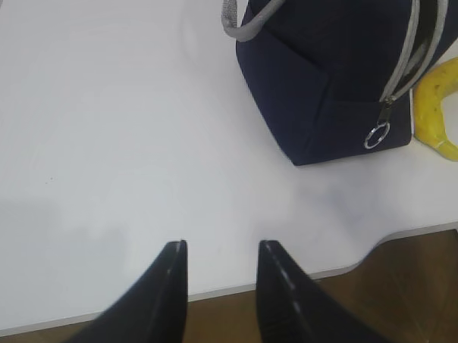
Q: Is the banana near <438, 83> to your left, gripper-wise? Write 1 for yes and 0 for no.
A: 0
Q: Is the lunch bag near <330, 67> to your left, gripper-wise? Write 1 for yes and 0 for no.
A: 0
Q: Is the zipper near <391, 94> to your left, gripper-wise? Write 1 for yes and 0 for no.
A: 0
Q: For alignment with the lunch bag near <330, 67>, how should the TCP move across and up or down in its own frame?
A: It's 93 mm to the right and 39 mm up in the gripper's frame.
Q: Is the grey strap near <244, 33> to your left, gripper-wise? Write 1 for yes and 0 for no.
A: 0
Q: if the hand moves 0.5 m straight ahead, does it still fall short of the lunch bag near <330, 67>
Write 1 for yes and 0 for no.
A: 0
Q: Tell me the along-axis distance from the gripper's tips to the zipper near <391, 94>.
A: The zipper near <391, 94>: 232 mm.
